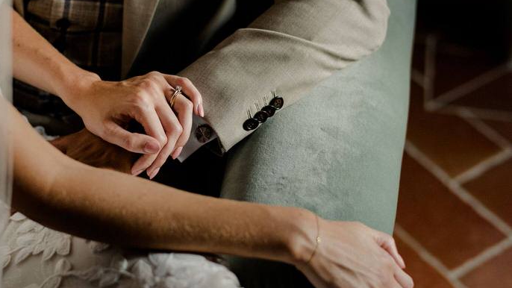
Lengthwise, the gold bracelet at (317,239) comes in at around 5 centimetres.
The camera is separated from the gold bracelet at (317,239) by 111 centimetres.
